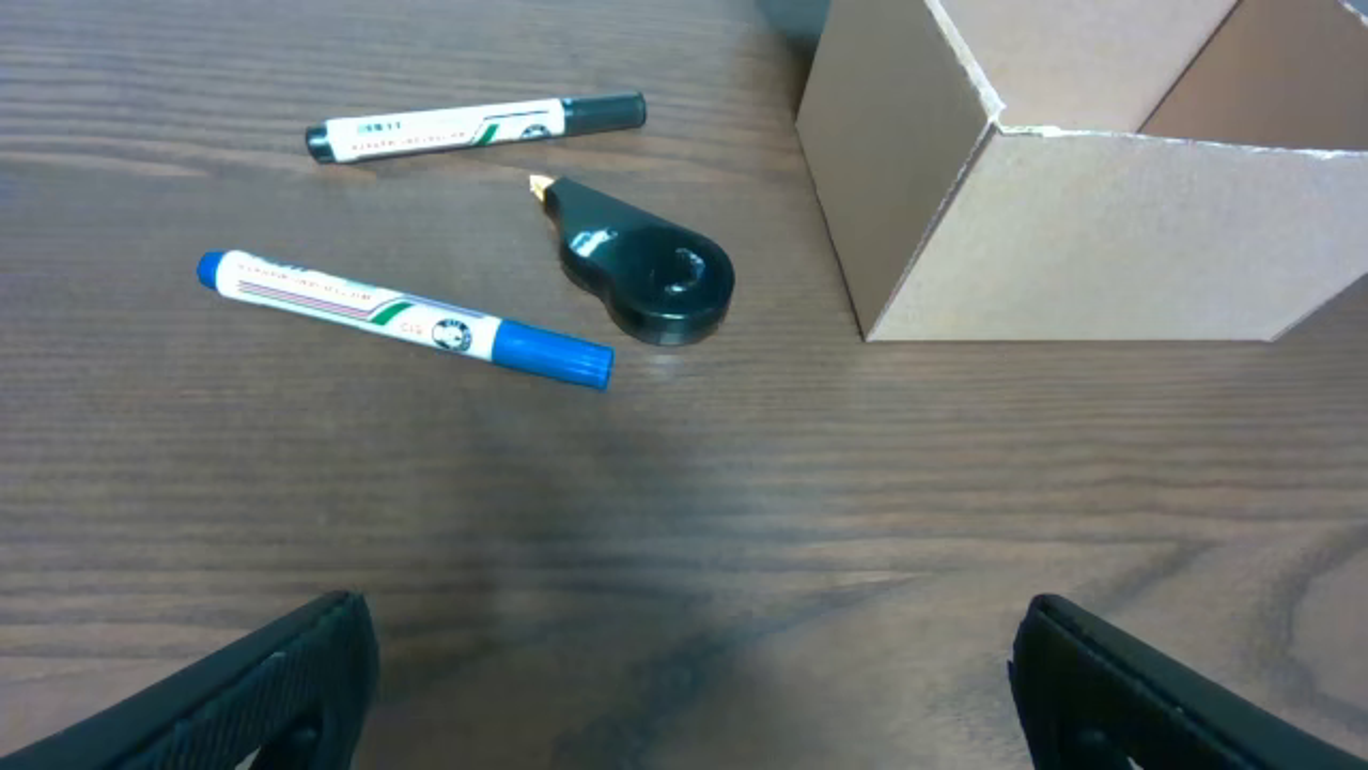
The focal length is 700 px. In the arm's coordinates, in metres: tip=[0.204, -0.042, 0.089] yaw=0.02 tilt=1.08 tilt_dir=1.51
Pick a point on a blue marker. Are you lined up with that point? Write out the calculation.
Blue marker: pixel (272, 285)
Where the gripper would land if lowered vertically: (622, 746)
Offset right in the picture ≈ -0.123 m
Offset up in the picture ≈ 0.128 m
Picture right, in the arm's axes = (cos(yaw), sin(yaw)) = (cos(0.02), sin(0.02)) = (1.000, 0.020)
Picture up, in the arm's axes = (-sin(yaw), cos(yaw)) = (-0.020, 1.000)
Move = offset right × picture right + offset up × picture up = -0.123 × (1.000, 0.020) + 0.128 × (-0.020, 1.000) = (-0.126, 0.126) m
Target = tip + move = (0.204, -0.042) + (-0.126, 0.126) = (0.078, 0.084) m
Distance to move = √((-0.126)² + 0.126²) = 0.178 m
Lined up (within 0.02 m)? 0.178 ≥ 0.02, so no
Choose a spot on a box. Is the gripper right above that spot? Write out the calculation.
Box: pixel (1065, 199)
Where the gripper would land if lowered vertically: (622, 746)
Offset right in the picture ≈ 0.120 m
Offset up in the picture ≈ 0.140 m
Picture right, in the arm's axes = (cos(yaw), sin(yaw)) = (cos(0.02), sin(0.02)) = (1.000, 0.020)
Picture up, in the arm's axes = (-sin(yaw), cos(yaw)) = (-0.020, 1.000)
Move = offset right × picture right + offset up × picture up = 0.120 × (1.000, 0.020) + 0.140 × (-0.020, 1.000) = (0.117, 0.142) m
Target = tip + move = (0.204, -0.042) + (0.117, 0.142) = (0.321, 0.100) m
Distance to move = √(0.117² + 0.142²) = 0.184 m
Lined up (within 0.02 m)? 0.184 ≥ 0.02, so no
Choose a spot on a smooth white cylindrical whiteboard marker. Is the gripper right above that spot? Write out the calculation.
Smooth white cylindrical whiteboard marker: pixel (349, 140)
Where the gripper would land if lowered vertically: (622, 746)
Offset right in the picture ≈ -0.120 m
Offset up in the picture ≈ 0.205 m
Picture right, in the arm's axes = (cos(yaw), sin(yaw)) = (cos(0.02), sin(0.02)) = (1.000, 0.020)
Picture up, in the arm's axes = (-sin(yaw), cos(yaw)) = (-0.020, 1.000)
Move = offset right × picture right + offset up × picture up = -0.120 × (1.000, 0.020) + 0.205 × (-0.020, 1.000) = (-0.124, 0.203) m
Target = tip + move = (0.204, -0.042) + (-0.124, 0.203) = (0.080, 0.161) m
Distance to move = √((-0.124)² + 0.203²) = 0.238 m
Lined up (within 0.02 m)? 0.238 ≥ 0.02, so no
